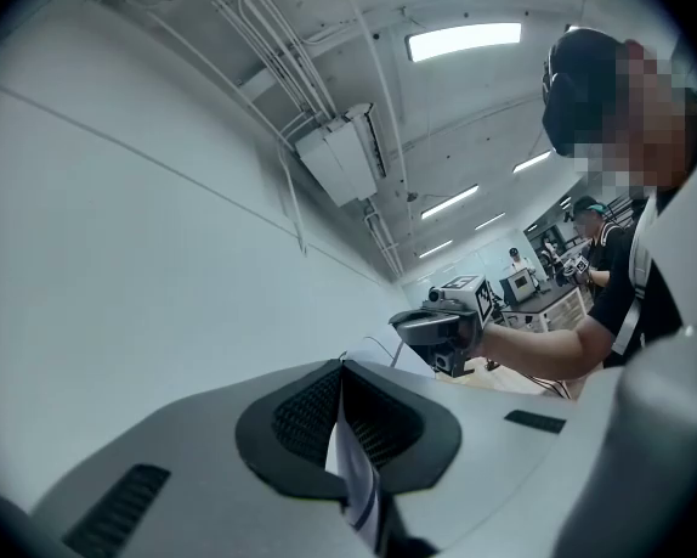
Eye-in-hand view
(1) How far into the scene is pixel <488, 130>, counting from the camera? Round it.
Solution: The estimated depth of pixel <488, 130> from the camera is 242 centimetres.
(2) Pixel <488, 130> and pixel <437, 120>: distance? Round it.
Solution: From pixel <488, 130> to pixel <437, 120> it is 147 centimetres.
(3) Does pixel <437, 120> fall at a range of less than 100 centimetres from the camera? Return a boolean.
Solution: False
